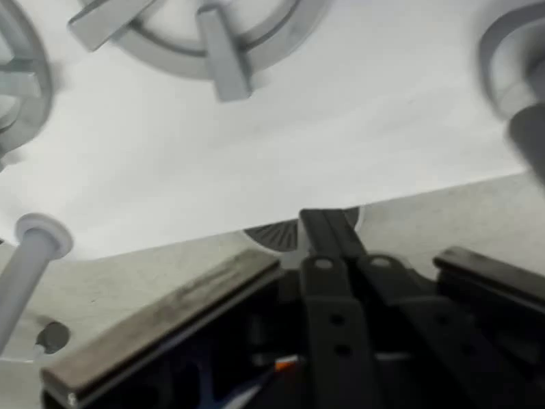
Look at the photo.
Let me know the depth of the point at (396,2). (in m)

around 0.239 m

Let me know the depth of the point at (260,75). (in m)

around 0.269 m

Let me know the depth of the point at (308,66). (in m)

around 0.263 m

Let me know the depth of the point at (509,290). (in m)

around 0.107 m

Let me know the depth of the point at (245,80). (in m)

around 0.250 m

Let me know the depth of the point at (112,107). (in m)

around 0.293 m

